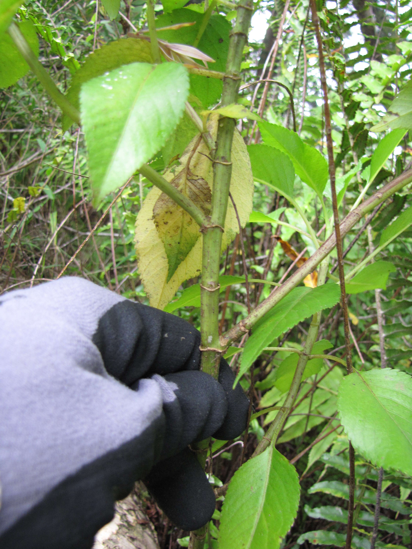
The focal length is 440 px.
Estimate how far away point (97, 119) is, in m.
0.138
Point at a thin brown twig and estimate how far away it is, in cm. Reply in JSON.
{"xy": [337, 250], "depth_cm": 19.1}
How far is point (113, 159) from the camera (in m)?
0.136
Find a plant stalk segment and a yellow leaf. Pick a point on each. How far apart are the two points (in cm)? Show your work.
Plant stalk segment: at (42, 74), depth ≈ 16.5 cm
Yellow leaf: at (193, 259), depth ≈ 23.0 cm
Difference across the image ≈ 8.6 cm
Depth difference = 23.0 - 16.5 = 6.5 cm
Straight-line distance = √(difference across the image² + depth difference²) = √(8.6² + 6.5²) = 10.8 cm
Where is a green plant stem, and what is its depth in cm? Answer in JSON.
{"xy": [296, 376], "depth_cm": 23.7}
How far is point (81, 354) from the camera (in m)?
0.158
